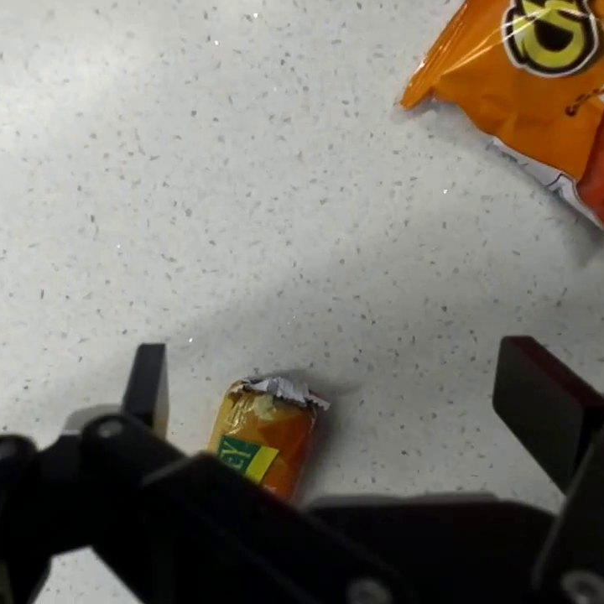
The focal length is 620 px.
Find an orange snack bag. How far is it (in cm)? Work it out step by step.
Pixel: (262, 433)
Opposite edges: (219, 412), (308, 447)
Size in the image = √((308 - 219)² + (447 - 412)²) = 96 px
True size ≈ 4.0 cm
Depth = focal length · true size / size in the image = 620 · 4.0 / 96 = 25.8 cm
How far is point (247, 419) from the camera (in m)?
0.258
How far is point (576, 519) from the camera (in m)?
0.083
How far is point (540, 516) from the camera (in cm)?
9.6
